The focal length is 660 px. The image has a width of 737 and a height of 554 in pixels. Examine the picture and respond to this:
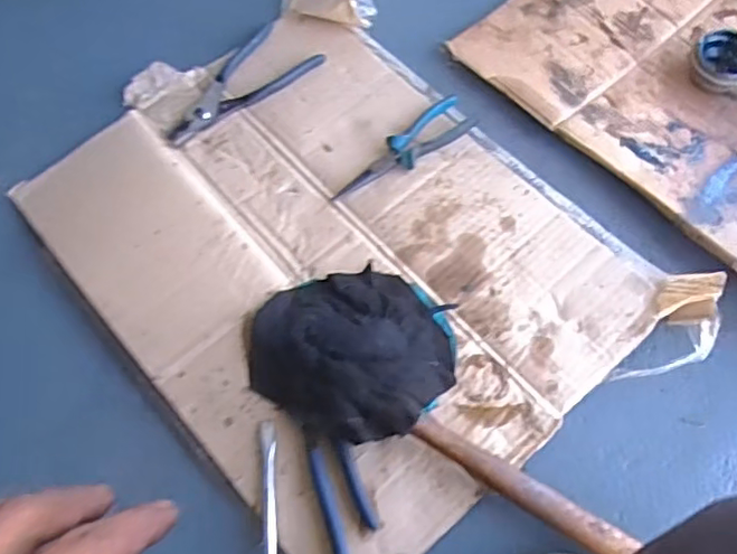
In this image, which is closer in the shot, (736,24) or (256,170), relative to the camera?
(256,170)

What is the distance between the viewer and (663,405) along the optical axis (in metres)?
0.64

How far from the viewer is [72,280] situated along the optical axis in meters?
0.69

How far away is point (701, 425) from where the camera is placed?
640mm

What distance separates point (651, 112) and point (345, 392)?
0.50m

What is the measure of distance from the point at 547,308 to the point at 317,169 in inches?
11.74

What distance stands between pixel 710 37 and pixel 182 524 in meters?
0.80

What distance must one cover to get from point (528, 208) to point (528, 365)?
18.1 centimetres

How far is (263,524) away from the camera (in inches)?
22.78

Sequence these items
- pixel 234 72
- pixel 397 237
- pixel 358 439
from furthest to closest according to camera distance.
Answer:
pixel 234 72, pixel 397 237, pixel 358 439

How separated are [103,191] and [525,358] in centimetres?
49.1

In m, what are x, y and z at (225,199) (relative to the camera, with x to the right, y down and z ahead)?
(-0.160, -0.086, 0.734)

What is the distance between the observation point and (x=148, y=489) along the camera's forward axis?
0.59 meters

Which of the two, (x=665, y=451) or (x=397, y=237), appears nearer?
(x=665, y=451)

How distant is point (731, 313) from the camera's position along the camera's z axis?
0.65m

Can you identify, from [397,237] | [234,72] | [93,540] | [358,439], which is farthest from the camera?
[234,72]

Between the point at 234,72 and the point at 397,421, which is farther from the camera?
the point at 234,72

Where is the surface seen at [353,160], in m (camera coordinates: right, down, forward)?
(-0.017, -0.133, 0.756)

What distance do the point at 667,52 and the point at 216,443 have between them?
0.70 meters

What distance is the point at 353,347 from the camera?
0.62m

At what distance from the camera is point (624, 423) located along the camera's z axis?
628 millimetres

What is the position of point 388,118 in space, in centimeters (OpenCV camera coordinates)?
(2.4, -18.7, 78.2)

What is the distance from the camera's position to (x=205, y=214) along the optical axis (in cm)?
72.0
